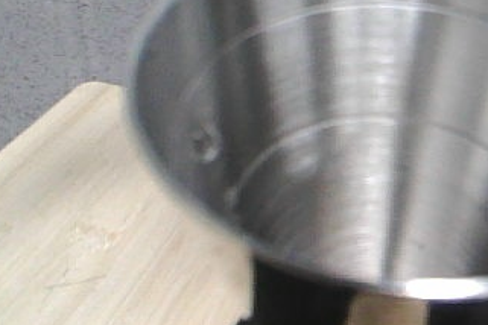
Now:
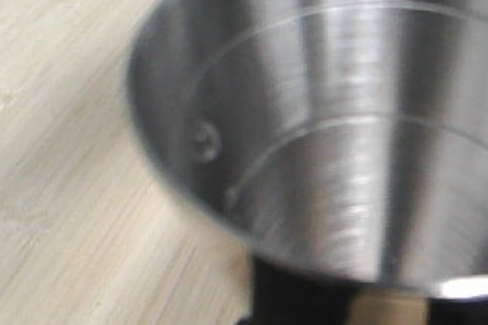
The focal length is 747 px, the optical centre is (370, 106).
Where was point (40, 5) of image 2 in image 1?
hidden
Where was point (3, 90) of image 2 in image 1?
[108, 228]
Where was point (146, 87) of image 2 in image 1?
on the gripper
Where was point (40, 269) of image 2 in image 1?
out of view
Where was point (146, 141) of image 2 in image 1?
on the gripper
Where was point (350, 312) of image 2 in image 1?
on the gripper
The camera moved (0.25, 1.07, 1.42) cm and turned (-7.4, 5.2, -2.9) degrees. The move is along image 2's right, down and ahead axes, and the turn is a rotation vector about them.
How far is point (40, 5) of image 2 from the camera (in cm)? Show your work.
Same point in image 1: hidden, so can't triangulate
Estimated depth ≈ 32.3 cm
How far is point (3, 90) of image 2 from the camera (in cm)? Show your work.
Same point in image 1: (108, 228)
Lens distortion: small
Without the rotation = (108, 228) rotated by (7.4, -5.2, 2.9) degrees = (29, 118)
Parallax in y = 118 - 90 = 28 px
Pixels from centre = 118 - 106 = 12 px
Depth = (focal length × move down - pixels from centre × move ahead) / parallax = (747 × 1.07 - 12 × 1.42) / 28 = (799.29 - 17.04) / 28 = 782.25 / 28 = 27.9 cm
